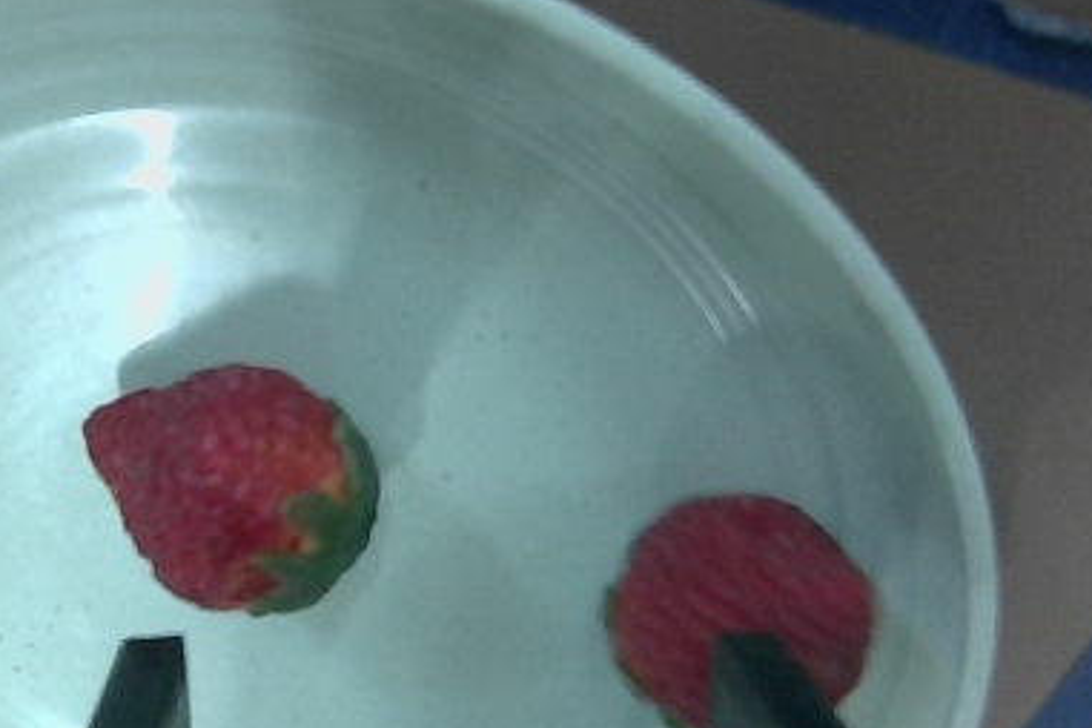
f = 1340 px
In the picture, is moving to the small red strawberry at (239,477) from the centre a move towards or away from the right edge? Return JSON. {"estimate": "away from"}
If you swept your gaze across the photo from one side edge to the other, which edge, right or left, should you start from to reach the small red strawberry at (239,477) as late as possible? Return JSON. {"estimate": "right"}
